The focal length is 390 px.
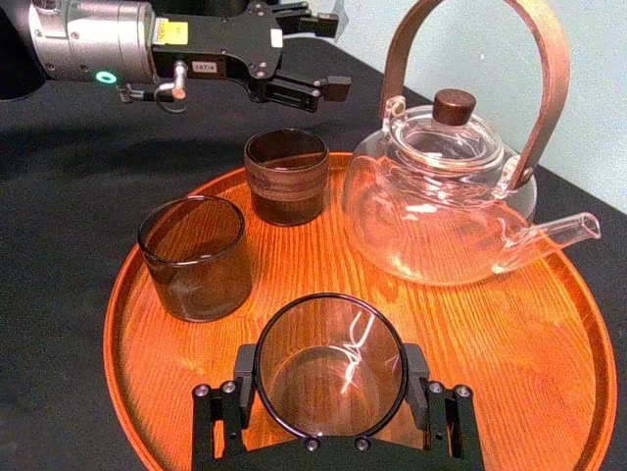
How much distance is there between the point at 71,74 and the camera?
0.939 feet

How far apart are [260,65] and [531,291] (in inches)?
10.42

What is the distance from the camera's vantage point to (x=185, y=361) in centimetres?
23.9

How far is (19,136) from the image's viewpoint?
18.14 inches

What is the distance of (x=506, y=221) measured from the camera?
24.8 cm

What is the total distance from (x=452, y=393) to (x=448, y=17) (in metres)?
0.496

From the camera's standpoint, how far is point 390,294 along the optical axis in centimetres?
28.3

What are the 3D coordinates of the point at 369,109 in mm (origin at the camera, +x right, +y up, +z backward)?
(75, 182, -531)

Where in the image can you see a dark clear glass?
[331, 367]

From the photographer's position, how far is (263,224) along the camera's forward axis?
0.343 meters

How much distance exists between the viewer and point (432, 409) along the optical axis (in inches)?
5.83

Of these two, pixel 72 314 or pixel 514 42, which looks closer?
pixel 72 314

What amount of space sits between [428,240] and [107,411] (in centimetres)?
22.2

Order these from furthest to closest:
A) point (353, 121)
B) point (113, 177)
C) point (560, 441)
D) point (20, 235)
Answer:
point (353, 121) > point (113, 177) > point (20, 235) > point (560, 441)

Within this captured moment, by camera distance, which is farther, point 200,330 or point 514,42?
point 514,42

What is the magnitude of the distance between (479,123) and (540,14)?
8.6 centimetres

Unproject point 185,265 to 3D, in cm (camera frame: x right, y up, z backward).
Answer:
(-7.5, -1.4, -22.1)

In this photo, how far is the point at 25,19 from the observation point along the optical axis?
0.861 feet

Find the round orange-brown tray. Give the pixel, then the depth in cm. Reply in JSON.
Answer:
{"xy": [549, 324], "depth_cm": 26.2}
